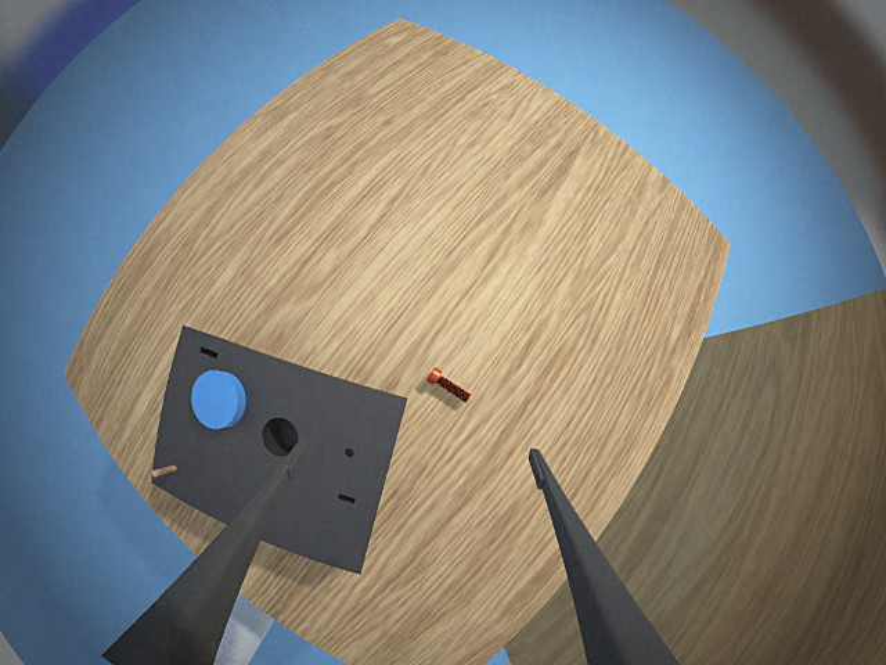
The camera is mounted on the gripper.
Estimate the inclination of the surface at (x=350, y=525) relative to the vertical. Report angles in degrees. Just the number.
90
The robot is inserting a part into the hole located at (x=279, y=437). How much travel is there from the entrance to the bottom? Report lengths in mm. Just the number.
39
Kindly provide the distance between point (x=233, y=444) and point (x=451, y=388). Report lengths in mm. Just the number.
188
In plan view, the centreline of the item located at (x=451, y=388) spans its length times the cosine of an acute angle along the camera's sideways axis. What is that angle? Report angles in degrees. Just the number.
33
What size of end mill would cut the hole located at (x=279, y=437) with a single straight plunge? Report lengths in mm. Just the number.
29
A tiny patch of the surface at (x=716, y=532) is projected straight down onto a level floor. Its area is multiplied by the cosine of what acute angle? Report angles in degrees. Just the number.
90
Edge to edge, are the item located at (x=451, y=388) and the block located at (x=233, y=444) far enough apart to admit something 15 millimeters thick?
yes
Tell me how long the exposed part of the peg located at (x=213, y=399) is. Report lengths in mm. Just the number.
14
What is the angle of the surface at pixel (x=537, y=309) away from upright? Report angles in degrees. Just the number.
90
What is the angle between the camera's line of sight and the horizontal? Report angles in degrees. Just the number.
79
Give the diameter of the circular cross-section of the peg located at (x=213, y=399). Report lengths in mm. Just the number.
43
